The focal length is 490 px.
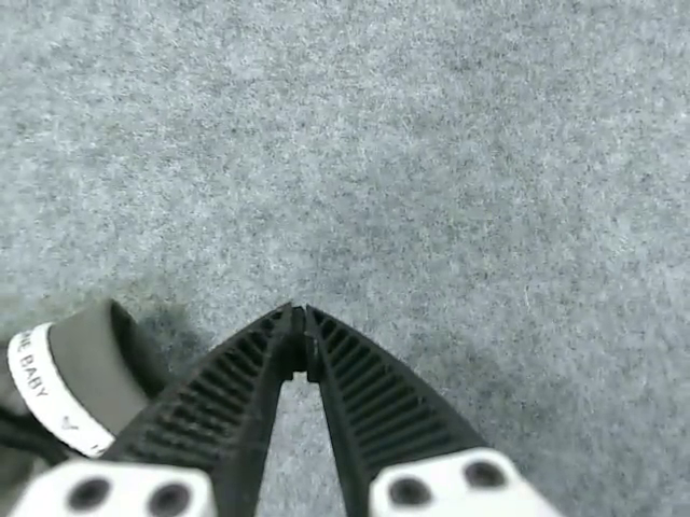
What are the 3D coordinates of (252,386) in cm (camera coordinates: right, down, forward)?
(-1.8, 2.8, 10.1)

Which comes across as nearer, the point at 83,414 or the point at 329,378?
the point at 329,378

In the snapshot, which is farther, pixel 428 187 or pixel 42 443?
pixel 428 187

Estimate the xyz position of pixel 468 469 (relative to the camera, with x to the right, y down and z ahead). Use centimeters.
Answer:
(2.1, 3.5, 7.8)

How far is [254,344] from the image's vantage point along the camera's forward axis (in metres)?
0.12

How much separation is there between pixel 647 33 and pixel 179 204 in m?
0.20

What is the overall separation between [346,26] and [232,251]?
0.10 m

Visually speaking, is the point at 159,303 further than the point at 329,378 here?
Yes

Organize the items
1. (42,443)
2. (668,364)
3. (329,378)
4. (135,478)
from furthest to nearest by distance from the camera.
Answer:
(668,364) → (42,443) → (329,378) → (135,478)

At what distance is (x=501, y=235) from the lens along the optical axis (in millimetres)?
182

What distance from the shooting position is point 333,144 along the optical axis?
0.601 feet

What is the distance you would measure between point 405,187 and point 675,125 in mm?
113

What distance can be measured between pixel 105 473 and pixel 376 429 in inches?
1.78

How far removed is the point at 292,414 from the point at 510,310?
0.281 ft

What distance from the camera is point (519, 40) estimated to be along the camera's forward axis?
19.5cm

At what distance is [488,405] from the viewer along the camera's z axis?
17.2 centimetres

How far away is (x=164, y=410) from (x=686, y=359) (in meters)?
0.18

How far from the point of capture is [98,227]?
0.17 metres

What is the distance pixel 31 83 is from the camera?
182 millimetres

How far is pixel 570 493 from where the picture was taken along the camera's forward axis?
169 mm

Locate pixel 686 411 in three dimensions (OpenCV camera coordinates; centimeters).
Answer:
(12.6, 5.8, 17.6)

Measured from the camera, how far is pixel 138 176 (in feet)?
0.58

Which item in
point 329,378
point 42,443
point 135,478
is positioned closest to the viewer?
point 135,478
